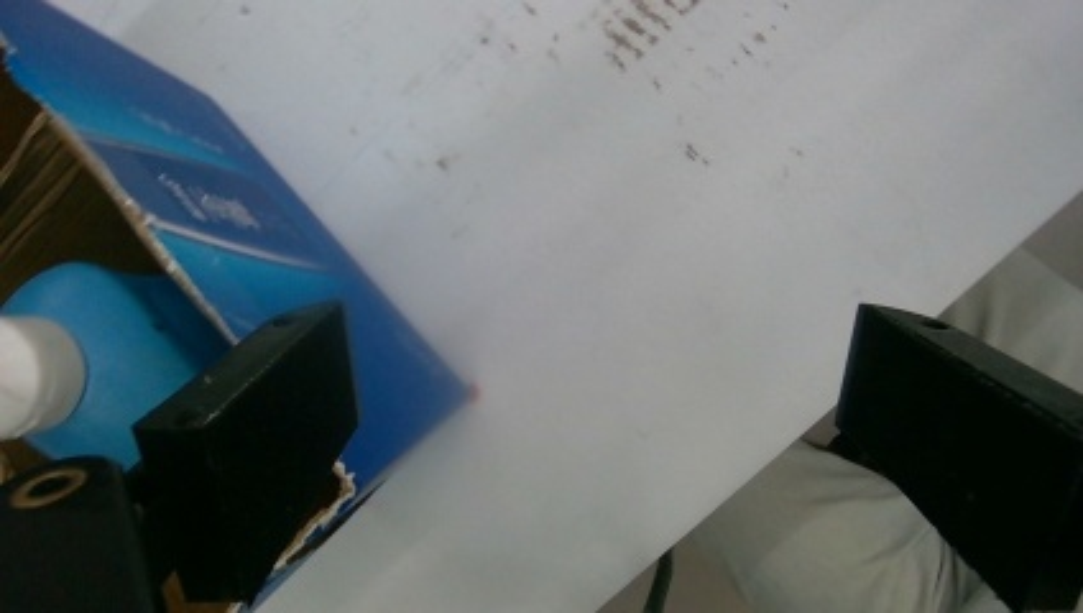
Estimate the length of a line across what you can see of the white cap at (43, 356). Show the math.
Actual size ≈ 3.0 cm
Edge pixels: (43, 317), (43, 427)
Apparent size = 427 - 317 = 110 px
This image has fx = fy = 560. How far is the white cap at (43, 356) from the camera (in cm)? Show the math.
Distance = focal length × actual size / apparent size = 560 × 3.0 / 110 = 15.3 cm
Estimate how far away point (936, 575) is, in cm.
43.3
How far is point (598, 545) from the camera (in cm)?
32.2
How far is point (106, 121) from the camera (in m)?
0.192
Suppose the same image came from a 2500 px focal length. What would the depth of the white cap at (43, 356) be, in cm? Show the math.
Distance = focal length × actual size / apparent size = 2500 × 3.0 / 110 = 68.2 cm
